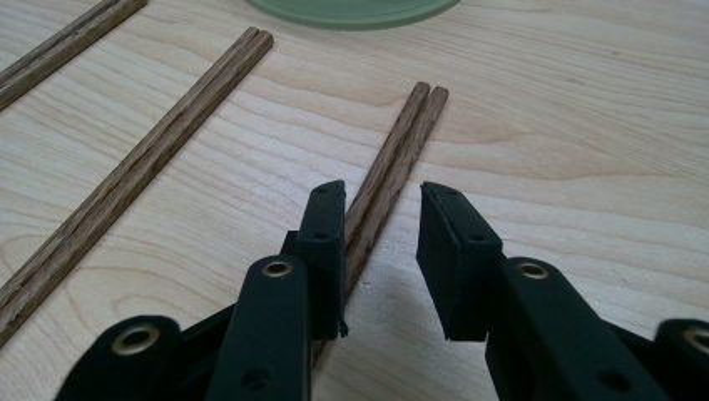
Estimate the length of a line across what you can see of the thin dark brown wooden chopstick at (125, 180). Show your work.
True span ≈ 1.3 cm
Edges: (114, 171), (139, 193)
Apparent span = √((139 - 114)² + (193 - 171)²) = 33 px
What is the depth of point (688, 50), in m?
0.18
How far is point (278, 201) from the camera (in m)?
0.14
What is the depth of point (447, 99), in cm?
16.5
